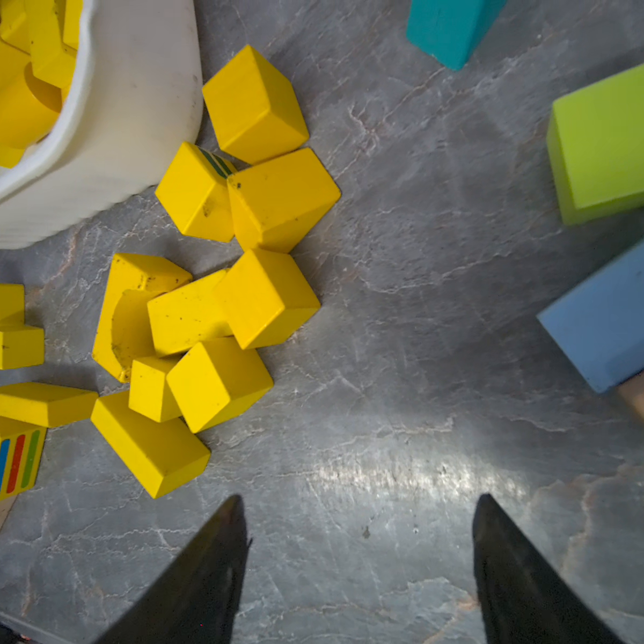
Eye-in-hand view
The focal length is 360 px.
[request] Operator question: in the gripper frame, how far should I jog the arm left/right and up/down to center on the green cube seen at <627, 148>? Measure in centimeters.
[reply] right 7.1, then up 8.1
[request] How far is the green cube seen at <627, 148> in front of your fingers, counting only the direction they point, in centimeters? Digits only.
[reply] 4.1
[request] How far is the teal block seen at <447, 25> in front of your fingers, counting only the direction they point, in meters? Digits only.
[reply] 0.101
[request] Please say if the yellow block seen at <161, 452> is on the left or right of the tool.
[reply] left
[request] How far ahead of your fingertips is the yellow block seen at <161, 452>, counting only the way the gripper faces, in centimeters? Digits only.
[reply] 7.3
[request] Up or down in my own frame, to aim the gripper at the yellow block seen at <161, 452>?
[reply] down
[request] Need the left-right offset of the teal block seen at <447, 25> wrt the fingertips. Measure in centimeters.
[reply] right 3.3
